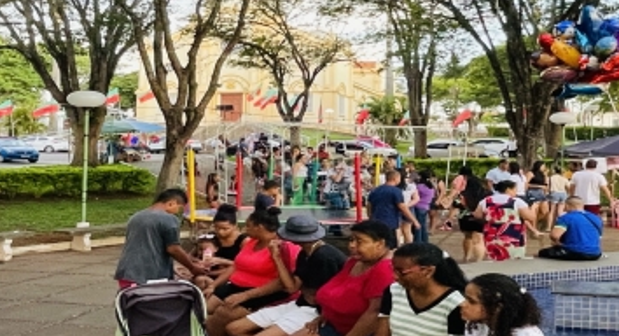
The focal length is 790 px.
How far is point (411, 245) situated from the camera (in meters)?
4.16

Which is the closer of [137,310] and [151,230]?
[137,310]

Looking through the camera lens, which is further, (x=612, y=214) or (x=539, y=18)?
(x=539, y=18)

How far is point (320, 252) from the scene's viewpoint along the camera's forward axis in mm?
5616

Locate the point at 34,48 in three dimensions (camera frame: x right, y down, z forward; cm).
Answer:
(-730, -323, 2197)

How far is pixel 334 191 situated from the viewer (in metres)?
17.8

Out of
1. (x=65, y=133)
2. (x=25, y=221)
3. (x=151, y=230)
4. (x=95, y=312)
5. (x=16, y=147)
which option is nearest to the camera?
(x=151, y=230)

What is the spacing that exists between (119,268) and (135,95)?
52.3 metres

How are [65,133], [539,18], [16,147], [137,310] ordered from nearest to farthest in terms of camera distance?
[137,310]
[539,18]
[16,147]
[65,133]

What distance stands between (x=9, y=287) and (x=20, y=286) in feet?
0.46

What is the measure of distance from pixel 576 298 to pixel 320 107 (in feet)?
143

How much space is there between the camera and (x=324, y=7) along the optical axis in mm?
26414

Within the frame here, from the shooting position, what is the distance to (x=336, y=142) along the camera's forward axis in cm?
2537

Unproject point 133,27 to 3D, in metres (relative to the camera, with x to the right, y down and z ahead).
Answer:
(-4.45, -3.62, 20.73)

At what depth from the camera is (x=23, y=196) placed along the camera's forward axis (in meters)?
20.6

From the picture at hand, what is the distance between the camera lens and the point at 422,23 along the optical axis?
25.8 metres

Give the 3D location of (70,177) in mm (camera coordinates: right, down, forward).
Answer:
(-6052, 224, 21097)

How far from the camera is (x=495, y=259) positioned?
392 inches

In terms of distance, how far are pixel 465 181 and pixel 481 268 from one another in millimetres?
5091

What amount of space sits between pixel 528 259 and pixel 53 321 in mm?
5383

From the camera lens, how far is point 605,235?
15139mm

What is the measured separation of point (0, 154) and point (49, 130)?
21.1 meters

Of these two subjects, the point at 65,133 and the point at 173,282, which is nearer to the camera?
the point at 173,282
